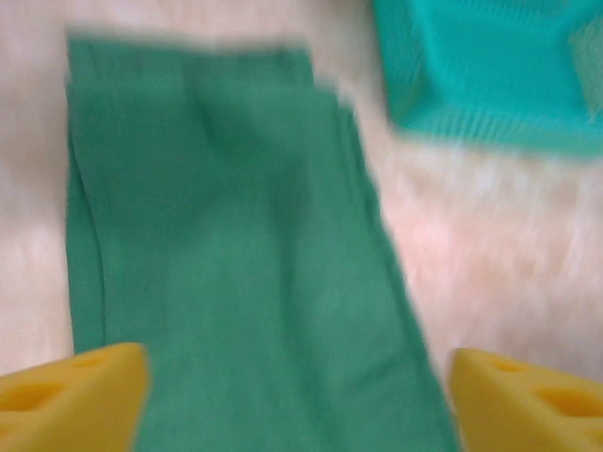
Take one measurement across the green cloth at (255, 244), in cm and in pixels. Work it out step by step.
Real size: about 24.0 cm
Edges: (67, 244), (390, 244)
Size in pixels = 390 - 67 = 323 px
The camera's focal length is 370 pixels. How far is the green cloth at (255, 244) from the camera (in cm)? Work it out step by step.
Distance = focal length * real size / size in pixels = 370 * 24.0 / 323 = 27.5 cm
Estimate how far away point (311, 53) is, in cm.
36.4
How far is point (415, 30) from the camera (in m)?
0.28
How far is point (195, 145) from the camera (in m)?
0.28
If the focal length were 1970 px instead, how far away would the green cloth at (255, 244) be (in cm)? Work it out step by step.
Distance = focal length * real size / size in pixels = 1970 * 24.0 / 323 = 146.4 cm
